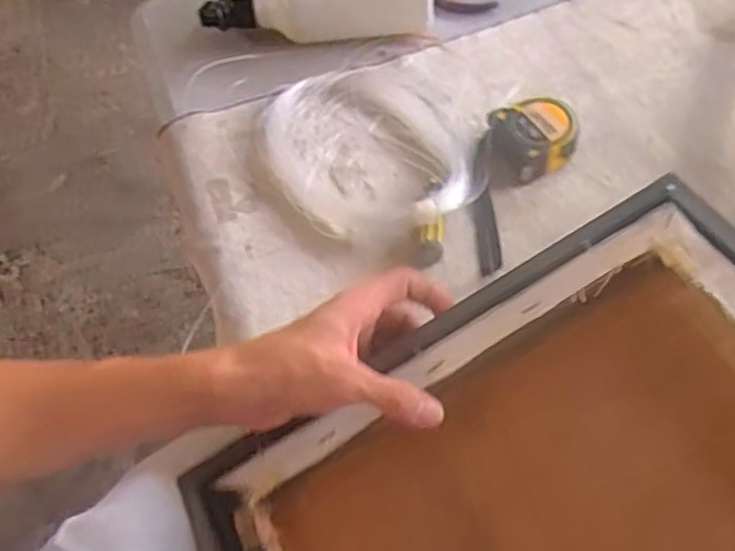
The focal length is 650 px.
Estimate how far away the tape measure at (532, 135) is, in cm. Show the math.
Opposite edges: (490, 140), (578, 140)
True span ~ 7.6 cm
Span in pixels = 578 - 490 = 88 px
Distance from the camera = focal length * true span / span in pixels = 650 * 7.6 / 88 = 56.1 cm
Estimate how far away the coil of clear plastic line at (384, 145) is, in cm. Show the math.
Opposite edges: (258, 150), (475, 150)
True span ~ 19.4 cm
Span in pixels = 475 - 258 = 217 px
Distance from the camera = focal length * true span / span in pixels = 650 * 19.4 / 217 = 58.1 cm
